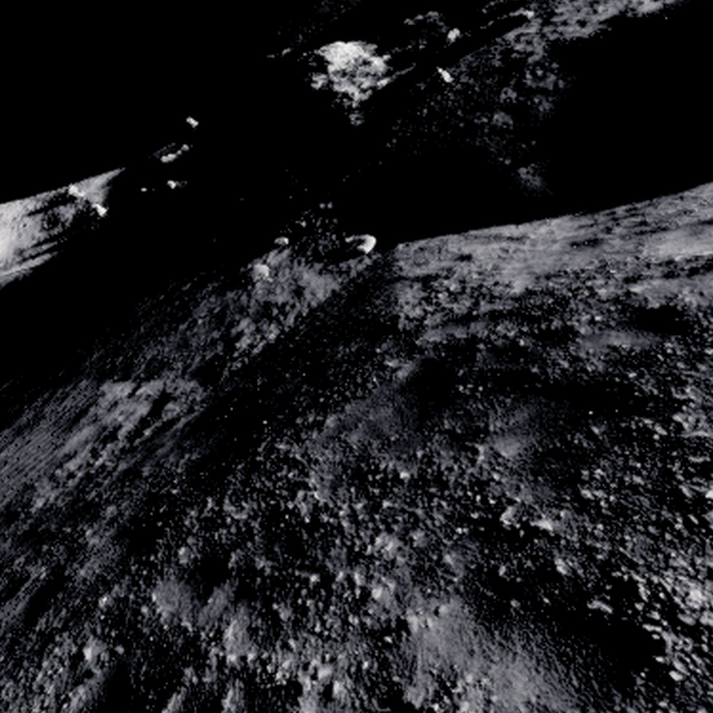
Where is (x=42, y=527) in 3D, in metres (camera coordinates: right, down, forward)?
(-3.92, 2.15, 7.21)

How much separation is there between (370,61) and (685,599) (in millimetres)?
29235

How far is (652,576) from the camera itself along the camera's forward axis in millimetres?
2883

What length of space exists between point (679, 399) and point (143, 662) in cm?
396

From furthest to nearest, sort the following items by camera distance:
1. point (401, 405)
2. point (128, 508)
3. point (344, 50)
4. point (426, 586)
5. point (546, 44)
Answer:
point (344, 50), point (546, 44), point (128, 508), point (401, 405), point (426, 586)

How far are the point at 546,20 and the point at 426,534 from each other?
2480cm

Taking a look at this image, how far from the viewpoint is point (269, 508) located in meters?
4.93

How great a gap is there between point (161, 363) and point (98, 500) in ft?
19.1

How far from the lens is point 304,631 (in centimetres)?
343

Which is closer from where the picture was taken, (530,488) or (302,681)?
(302,681)

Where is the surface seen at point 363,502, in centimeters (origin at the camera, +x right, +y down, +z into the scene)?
(5, 111, 447)

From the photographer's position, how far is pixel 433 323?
7473 mm

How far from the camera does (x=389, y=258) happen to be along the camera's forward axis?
1322cm

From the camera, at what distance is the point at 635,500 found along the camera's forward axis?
3.41 metres

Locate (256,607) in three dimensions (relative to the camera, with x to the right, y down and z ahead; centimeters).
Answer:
(-66, 167, 381)

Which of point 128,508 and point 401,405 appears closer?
point 401,405

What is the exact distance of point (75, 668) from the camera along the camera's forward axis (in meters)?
3.94

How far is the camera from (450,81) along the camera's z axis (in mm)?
22025

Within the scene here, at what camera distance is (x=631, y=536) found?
3172mm

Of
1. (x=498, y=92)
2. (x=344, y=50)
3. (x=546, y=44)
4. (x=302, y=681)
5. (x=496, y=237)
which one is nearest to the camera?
(x=302, y=681)

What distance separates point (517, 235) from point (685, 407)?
7800 mm

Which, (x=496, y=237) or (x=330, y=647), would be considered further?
(x=496, y=237)

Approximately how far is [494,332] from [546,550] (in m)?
3.41
